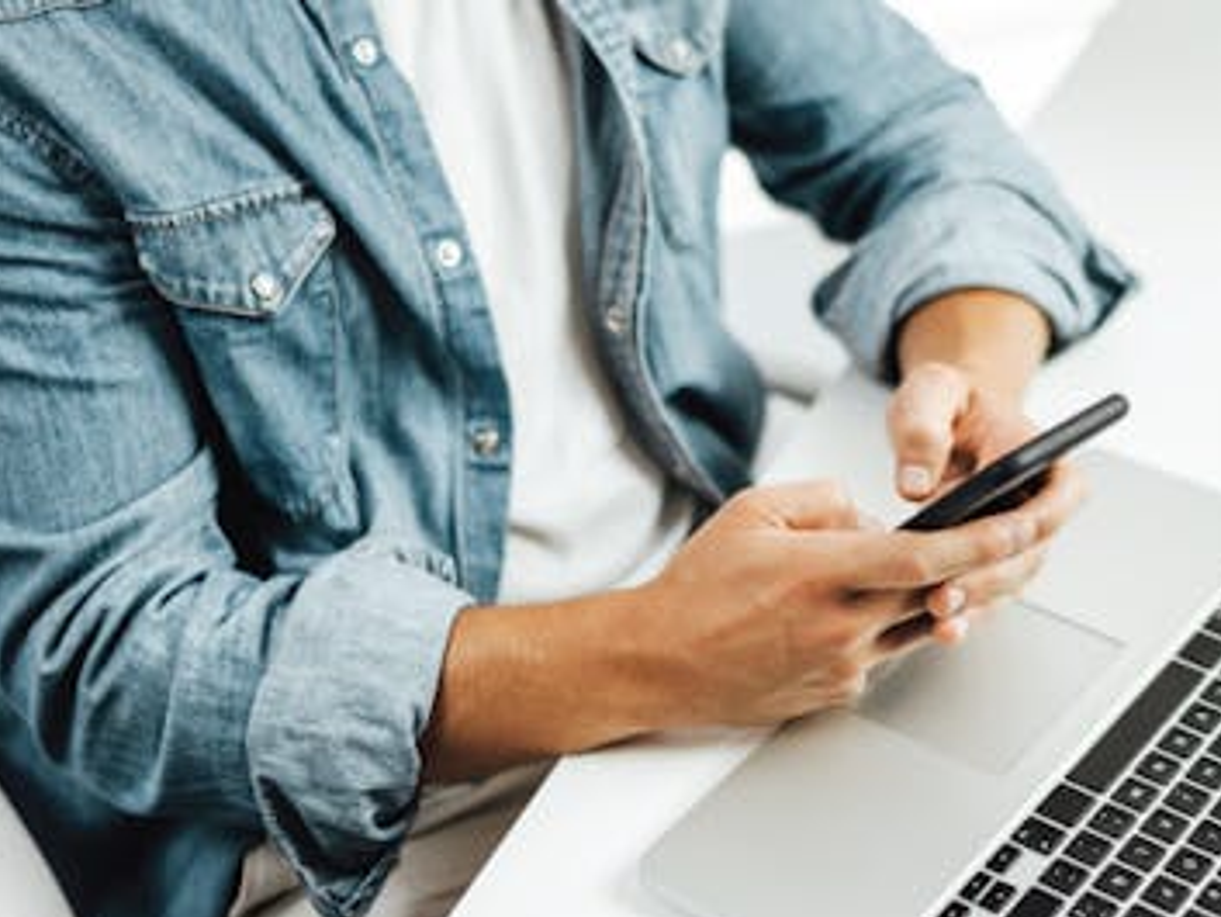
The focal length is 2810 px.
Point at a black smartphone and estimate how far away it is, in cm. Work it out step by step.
Position in the image: (1015, 472)
Opposite edges: (904, 531), (1125, 399)
Apparent size = sqrt((1125 - 904)^2 + (531 - 399)^2) = 257 px
True size ≈ 12.0 cm
Depth = focal length * true size / apparent size = 2810 * 12.0 / 257 = 131.2 cm
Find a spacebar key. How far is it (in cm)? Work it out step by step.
Position in the image: (1136, 728)
Opposite edges: (1084, 787), (1191, 669)
Apparent size = sqrt((1191 - 1084)^2 + (787 - 669)^2) = 159 px
True size ≈ 7.6 cm
Depth = focal length * true size / apparent size = 2810 * 7.6 / 159 = 134.3 cm
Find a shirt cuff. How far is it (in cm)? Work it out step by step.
Position in the image: (351, 718)
Opposite edges: (316, 908), (382, 545)
Apparent size = sqrt((382 - 316)^2 + (908 - 545)^2) = 369 px
True size ≈ 17.5 cm
Depth = focal length * true size / apparent size = 2810 * 17.5 / 369 = 133.3 cm
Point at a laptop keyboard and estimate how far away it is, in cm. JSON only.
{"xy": [1201, 804], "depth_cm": 130.7}
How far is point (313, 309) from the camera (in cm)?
144.0
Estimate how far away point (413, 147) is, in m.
1.458
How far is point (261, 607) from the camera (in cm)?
134.4
